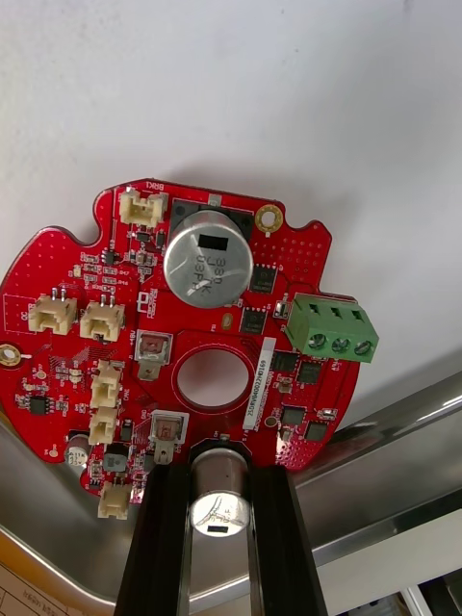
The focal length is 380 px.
In camera coordinates, pixel (295, 369) has a depth of 107 millimeters.
From where the picture was taken, pixel (39, 280) is about 94 millimeters away.
The z-distance from the camera to pixel (149, 91) is 90 millimeters.
The depth of pixel (150, 403) is 109 millimeters.
Pixel (275, 223) appears at a camera distance of 92 millimeters.
The actual distance between pixel (39, 280) and pixel (149, 91) is close to 53 millimeters.
From the lens, pixel (111, 551) is about 139 millimeters away.
